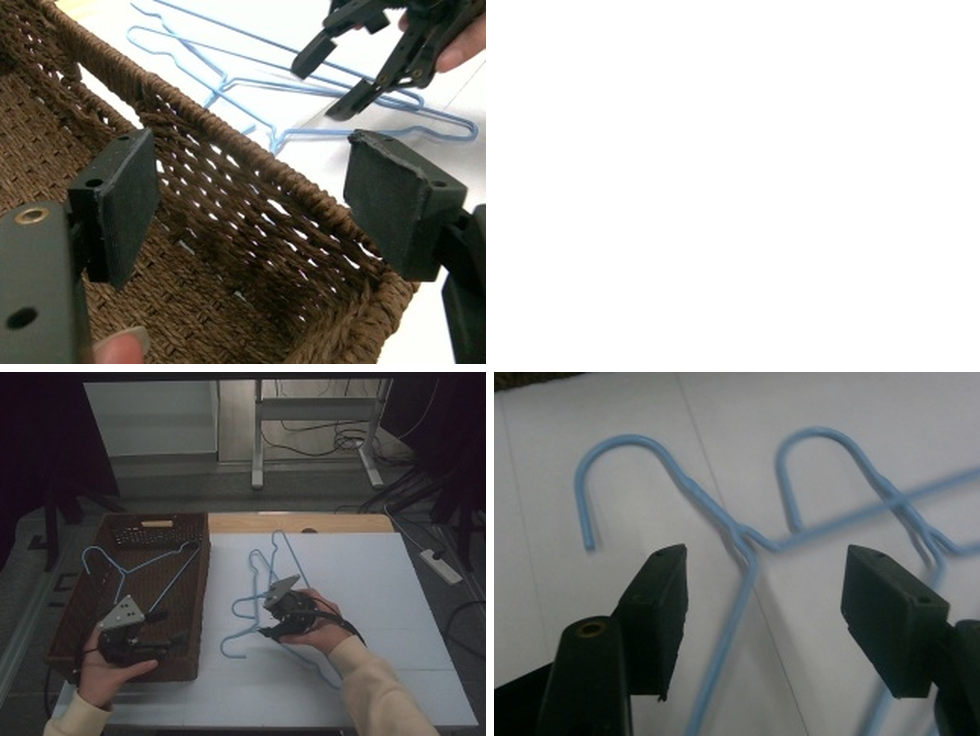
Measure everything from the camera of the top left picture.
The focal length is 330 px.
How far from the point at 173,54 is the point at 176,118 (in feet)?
0.794

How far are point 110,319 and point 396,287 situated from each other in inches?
6.42

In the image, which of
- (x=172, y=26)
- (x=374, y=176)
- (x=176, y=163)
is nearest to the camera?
(x=374, y=176)

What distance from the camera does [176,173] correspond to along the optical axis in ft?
0.628

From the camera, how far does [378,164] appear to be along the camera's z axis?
96 millimetres

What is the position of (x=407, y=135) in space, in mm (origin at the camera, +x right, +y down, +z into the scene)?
(167, -47, 342)

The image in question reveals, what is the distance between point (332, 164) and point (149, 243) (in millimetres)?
174

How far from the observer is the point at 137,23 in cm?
40.4

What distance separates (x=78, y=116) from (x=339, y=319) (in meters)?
0.218

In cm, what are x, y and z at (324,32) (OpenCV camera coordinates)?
(6.6, -12.3, 27.3)

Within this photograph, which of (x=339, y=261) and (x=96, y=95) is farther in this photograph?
(x=96, y=95)

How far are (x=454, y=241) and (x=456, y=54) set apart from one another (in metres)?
0.206

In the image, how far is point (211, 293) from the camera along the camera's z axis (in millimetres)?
212

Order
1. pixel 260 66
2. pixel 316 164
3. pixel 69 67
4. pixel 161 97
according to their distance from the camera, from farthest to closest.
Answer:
pixel 260 66, pixel 316 164, pixel 69 67, pixel 161 97

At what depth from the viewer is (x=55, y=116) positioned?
0.287 metres

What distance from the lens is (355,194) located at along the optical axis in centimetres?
10.8

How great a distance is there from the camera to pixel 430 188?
0.249ft

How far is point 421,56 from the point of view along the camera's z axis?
0.764 ft

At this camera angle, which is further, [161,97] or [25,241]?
[161,97]

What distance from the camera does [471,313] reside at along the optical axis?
6.7cm

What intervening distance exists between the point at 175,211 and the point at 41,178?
118 millimetres

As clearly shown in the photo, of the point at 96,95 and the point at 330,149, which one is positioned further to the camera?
the point at 330,149

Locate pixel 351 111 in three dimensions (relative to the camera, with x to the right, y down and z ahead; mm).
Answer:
(83, -55, 258)
